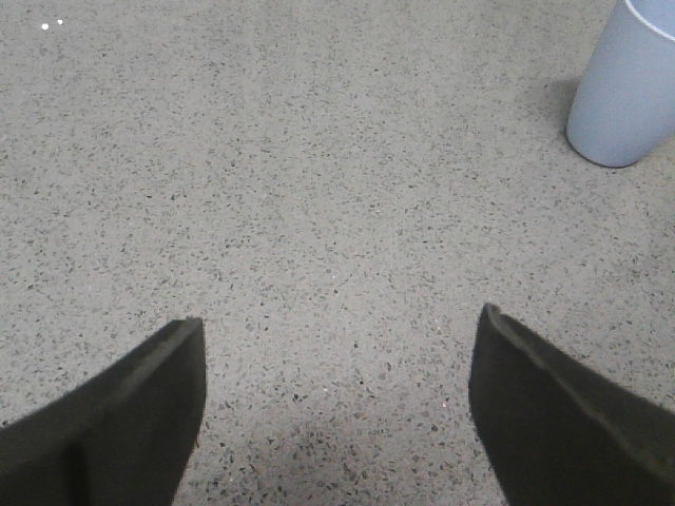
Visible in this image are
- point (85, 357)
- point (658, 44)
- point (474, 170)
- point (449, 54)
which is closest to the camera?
point (85, 357)

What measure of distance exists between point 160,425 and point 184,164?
0.865 feet

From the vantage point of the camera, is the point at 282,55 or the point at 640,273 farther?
the point at 282,55

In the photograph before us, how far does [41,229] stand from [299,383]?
0.174 metres

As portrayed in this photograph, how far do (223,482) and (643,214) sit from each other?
0.301 m

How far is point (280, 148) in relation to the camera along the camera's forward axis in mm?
352

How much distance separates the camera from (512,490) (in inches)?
3.85

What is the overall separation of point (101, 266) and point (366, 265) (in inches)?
5.84

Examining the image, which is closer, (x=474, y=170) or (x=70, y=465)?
(x=70, y=465)

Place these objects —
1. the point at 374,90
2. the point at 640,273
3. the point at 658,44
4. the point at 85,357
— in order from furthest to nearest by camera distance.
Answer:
1. the point at 374,90
2. the point at 640,273
3. the point at 658,44
4. the point at 85,357

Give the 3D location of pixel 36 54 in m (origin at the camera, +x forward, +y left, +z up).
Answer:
(0.386, 0.224, 0.130)

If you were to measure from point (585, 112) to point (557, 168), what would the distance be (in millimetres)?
40

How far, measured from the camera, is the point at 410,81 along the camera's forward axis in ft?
1.326

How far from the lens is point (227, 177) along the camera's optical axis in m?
0.333

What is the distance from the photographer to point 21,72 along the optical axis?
37.4 cm

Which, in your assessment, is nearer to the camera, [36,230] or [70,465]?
[70,465]

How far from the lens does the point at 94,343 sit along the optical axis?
0.263m

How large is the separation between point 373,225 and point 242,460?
15.1cm

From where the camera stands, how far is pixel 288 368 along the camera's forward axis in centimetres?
26.3

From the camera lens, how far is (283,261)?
299 millimetres

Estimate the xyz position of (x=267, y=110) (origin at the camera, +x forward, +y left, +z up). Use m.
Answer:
(0.372, 0.051, 0.086)

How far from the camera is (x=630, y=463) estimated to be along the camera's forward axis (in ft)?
0.221

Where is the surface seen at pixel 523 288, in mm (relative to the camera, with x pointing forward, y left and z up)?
(303, -108, -34)
